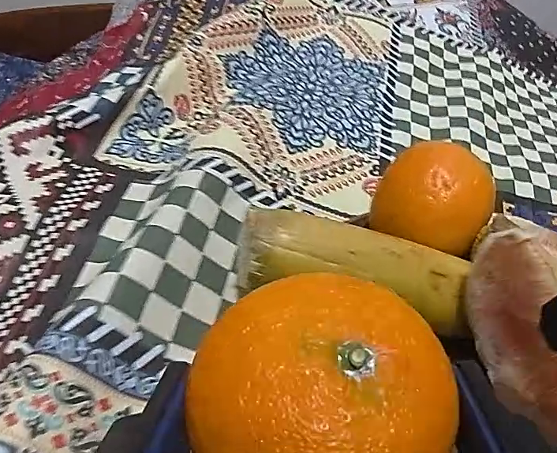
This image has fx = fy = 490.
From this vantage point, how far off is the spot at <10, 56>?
67.2 centimeters
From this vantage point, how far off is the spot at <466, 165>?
21.1 centimeters
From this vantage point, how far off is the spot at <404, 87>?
35.7 centimeters
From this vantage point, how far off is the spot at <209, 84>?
31.5 centimeters
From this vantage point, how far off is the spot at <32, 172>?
23.2 centimeters
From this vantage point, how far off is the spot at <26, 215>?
20.5 centimeters
